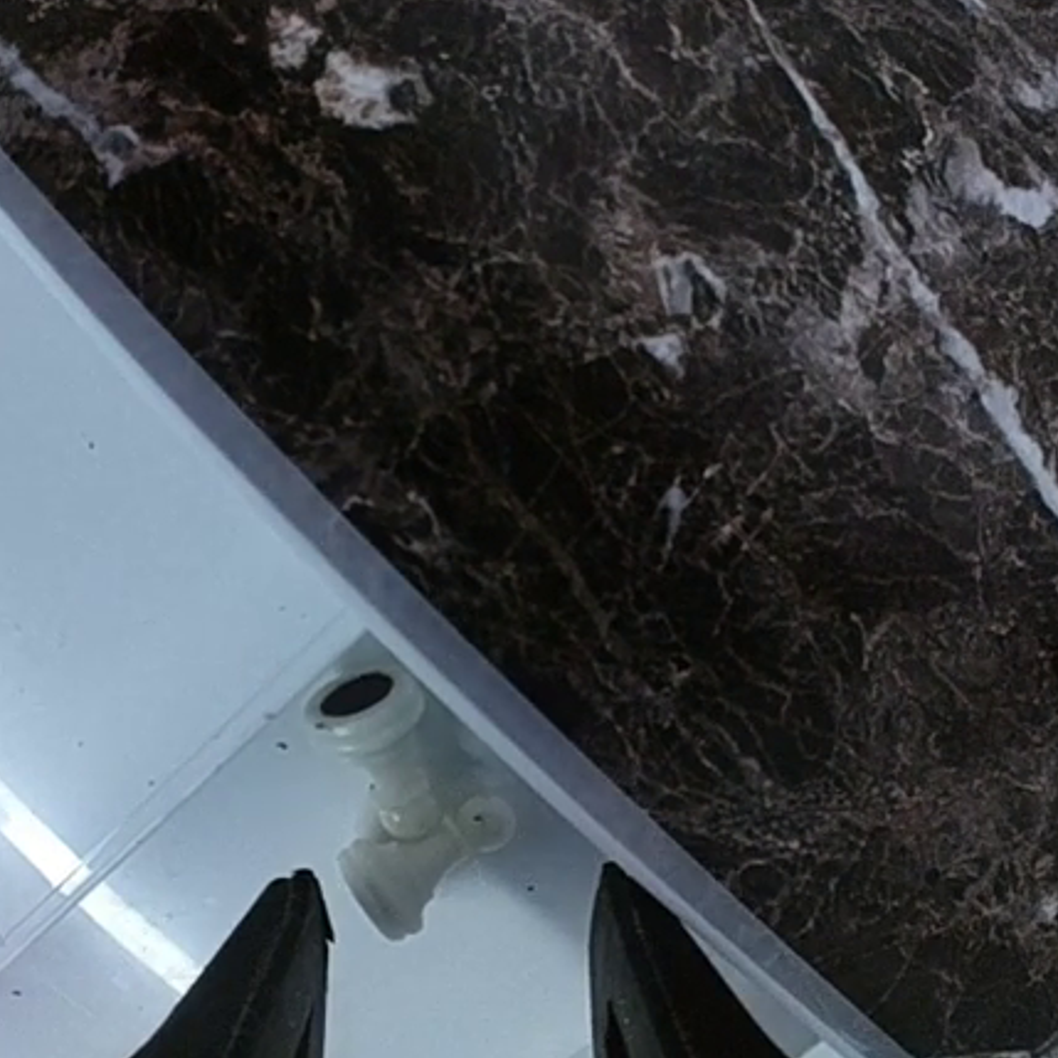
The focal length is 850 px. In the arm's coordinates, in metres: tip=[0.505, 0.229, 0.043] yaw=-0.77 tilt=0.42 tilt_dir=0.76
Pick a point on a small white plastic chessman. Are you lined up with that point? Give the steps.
Small white plastic chessman: pixel (432, 820)
Spot straight below the gripper: (457, 859)
Gap right in the picture ≈ -0.003 m
Gap up in the picture ≈ 0.006 m
Picture right, in the arm's axes = (cos(yaw), sin(yaw)) = (cos(-0.77), sin(-0.77)) = (0.718, -0.696)
Picture up, in the arm's axes = (-sin(yaw), cos(yaw)) = (0.696, 0.718)
Move = gap right × picture right + gap up × picture up = -0.003 × (0.718, -0.696) + 0.006 × (0.696, 0.718) = (0.002, 0.006) m
New position = tip + move = (0.505, 0.229) + (0.002, 0.006) = (0.507, 0.235) m
Distance to move = √(0.002² + 0.006²) = 0.006 m
Lined up (within 0.02 m)? 0.006 < 0.02, so yes
